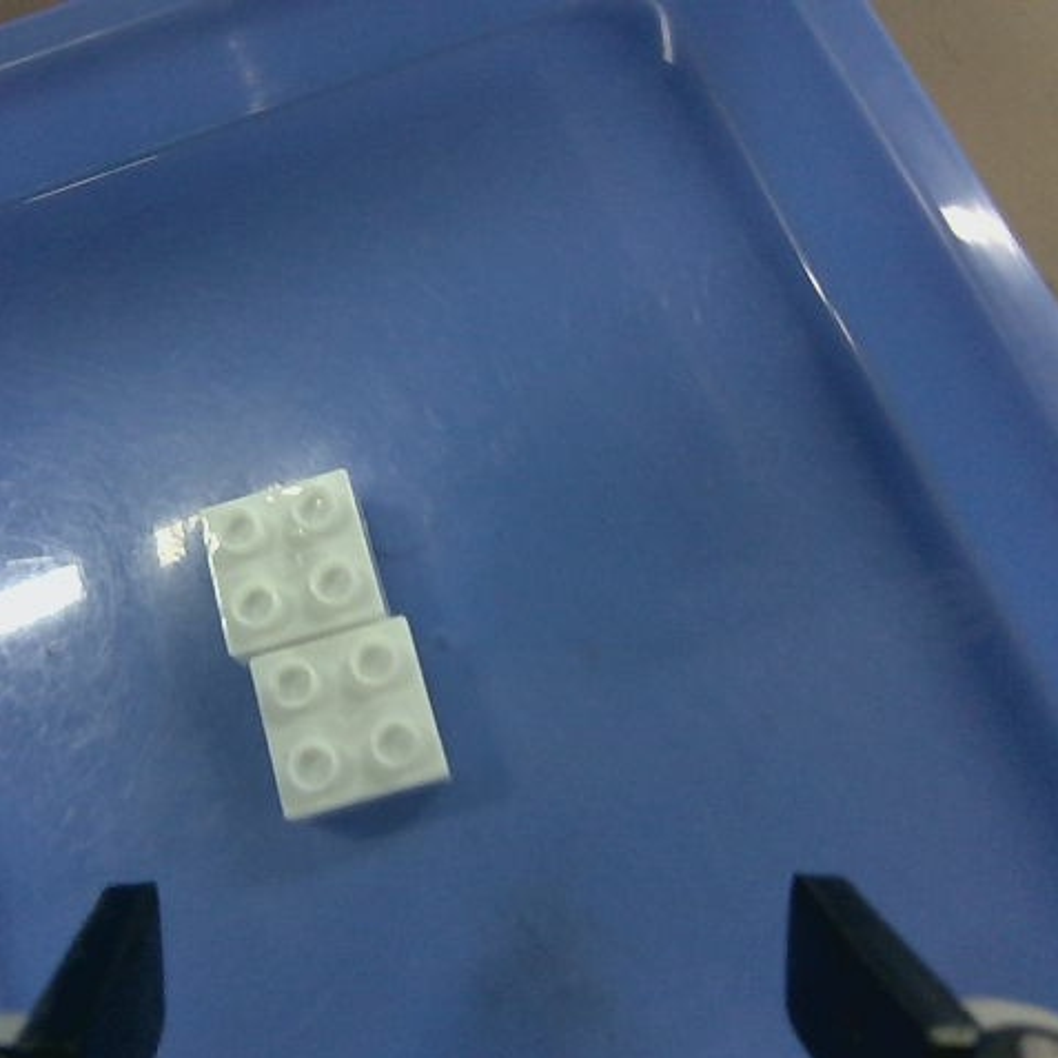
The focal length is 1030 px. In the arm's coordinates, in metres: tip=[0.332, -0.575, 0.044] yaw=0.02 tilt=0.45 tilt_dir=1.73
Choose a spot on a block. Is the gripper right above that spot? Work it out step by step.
Block: pixel (347, 710)
Going straight down, the gripper lands at: (471, 910)
Gap right in the image: about -0.022 m
Gap up in the image: about 0.036 m
Image right, in the arm's axes = (cos(yaw), sin(yaw)) = (cos(0.02), sin(0.02)) = (1.000, 0.020)
Image up, in the arm's axes = (-sin(yaw), cos(yaw)) = (-0.020, 1.000)
Move = gap right * image right + gap up * image up = -0.022 * (1.000, 0.020) + 0.036 * (-0.020, 1.000) = (-0.023, 0.036) m
Goal = tip + move = (0.332, -0.575) + (-0.023, 0.036) = (0.309, -0.539) m
Length of the move = sqrt((-0.023)^2 + 0.036^2) = 0.043 m
Lined up (within 0.02 m)? 0.043 >= 0.02, so no
